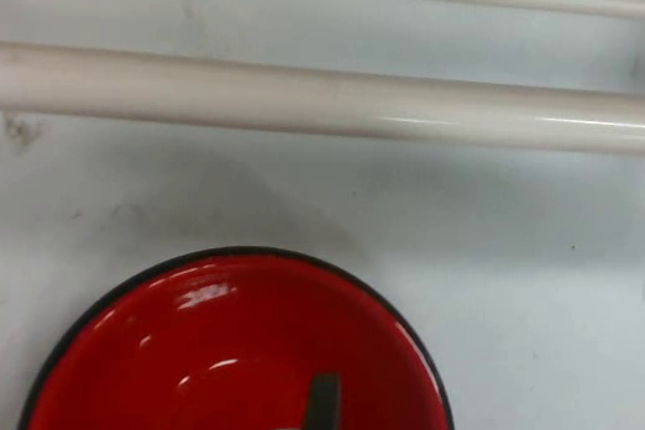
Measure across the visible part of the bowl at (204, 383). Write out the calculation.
Actual size: about 14.7 cm
Edge pixels: (19, 428), (430, 358)
Apparent size = sqrt((430 - 19)^2 + (428 - 358)^2) = 417 px
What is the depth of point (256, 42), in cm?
35.2
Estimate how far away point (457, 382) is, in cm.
34.9
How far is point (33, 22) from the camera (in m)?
0.335
